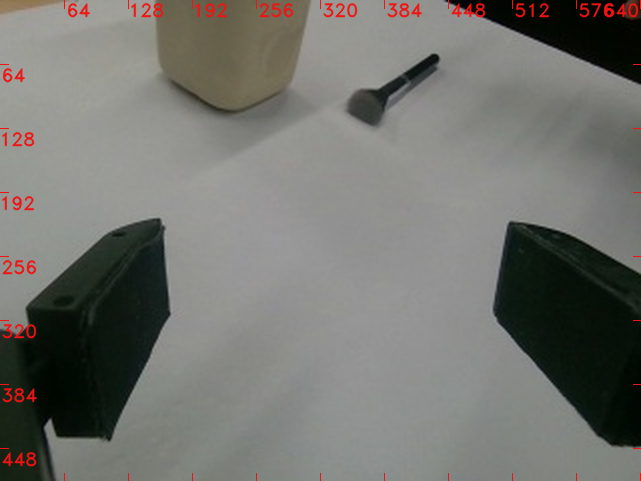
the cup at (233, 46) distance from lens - 25.6 cm.
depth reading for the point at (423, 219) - 27.6 cm.
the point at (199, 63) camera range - 27.3 cm.
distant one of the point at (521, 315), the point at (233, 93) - The point at (233, 93).
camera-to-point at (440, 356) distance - 21.2 cm.
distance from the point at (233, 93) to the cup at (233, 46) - 3.1 cm.
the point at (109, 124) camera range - 26.3 cm.
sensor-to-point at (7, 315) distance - 17.1 cm.
